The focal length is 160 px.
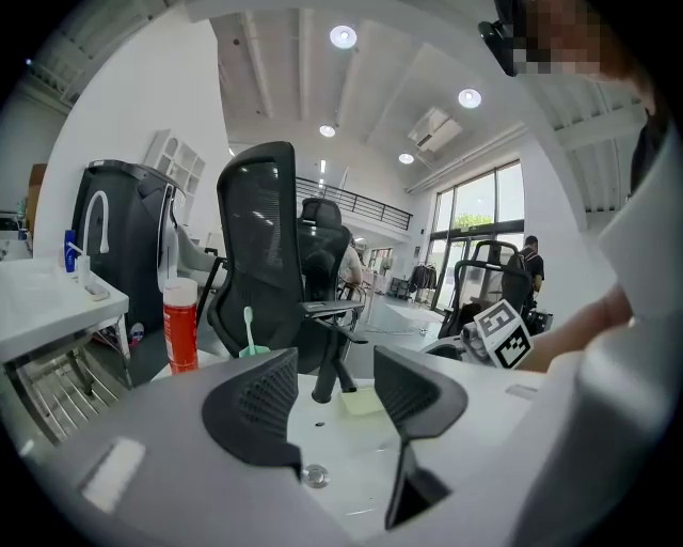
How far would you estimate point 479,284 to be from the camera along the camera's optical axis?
11.282 ft

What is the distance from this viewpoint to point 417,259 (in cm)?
595.4

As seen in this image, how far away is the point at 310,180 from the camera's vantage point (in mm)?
5890

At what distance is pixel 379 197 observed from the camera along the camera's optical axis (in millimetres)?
6298

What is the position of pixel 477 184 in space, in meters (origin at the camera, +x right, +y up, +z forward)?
(4.415, 2.774, 3.832)

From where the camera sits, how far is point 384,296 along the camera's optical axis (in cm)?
586.4

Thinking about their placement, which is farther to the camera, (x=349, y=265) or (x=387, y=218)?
(x=387, y=218)

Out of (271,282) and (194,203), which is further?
(194,203)

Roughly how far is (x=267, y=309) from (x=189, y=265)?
2.907 feet

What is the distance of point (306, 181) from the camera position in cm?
576.6

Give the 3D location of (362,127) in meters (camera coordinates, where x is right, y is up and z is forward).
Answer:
(0.884, 5.475, 4.919)

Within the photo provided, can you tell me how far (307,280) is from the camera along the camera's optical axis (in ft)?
3.528

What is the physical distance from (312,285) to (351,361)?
738mm

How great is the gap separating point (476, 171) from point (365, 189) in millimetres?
4061

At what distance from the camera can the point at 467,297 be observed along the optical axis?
12.184 ft

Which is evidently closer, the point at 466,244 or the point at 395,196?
the point at 466,244

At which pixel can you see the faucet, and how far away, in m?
(328,370), 0.297 m

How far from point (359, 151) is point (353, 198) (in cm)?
198.0
